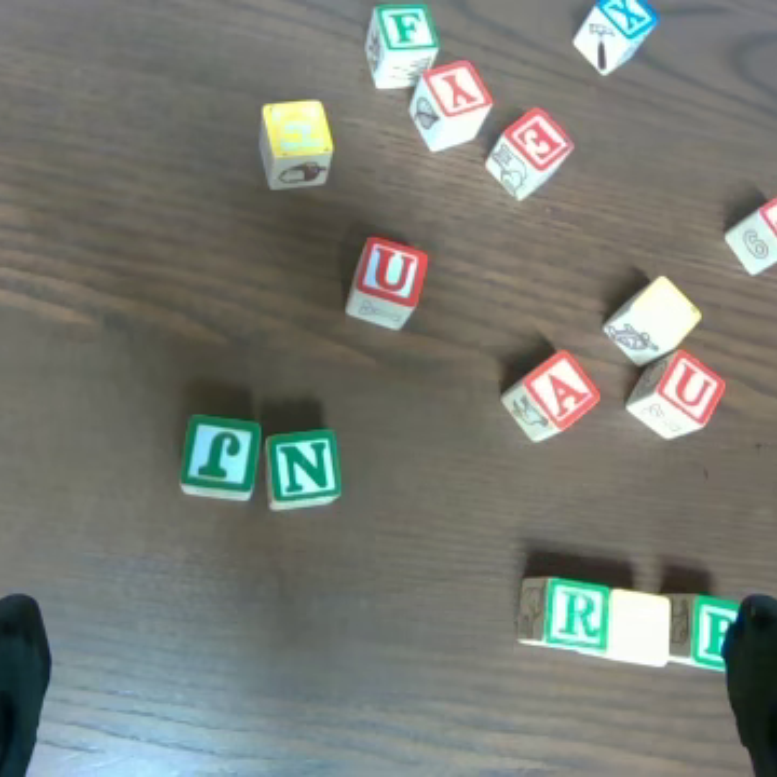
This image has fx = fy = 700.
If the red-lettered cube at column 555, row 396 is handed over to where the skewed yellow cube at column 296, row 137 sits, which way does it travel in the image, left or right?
Left
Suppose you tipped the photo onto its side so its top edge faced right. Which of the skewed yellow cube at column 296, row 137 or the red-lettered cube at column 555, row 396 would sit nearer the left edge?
The red-lettered cube
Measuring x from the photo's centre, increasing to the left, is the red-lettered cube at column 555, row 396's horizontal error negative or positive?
Negative
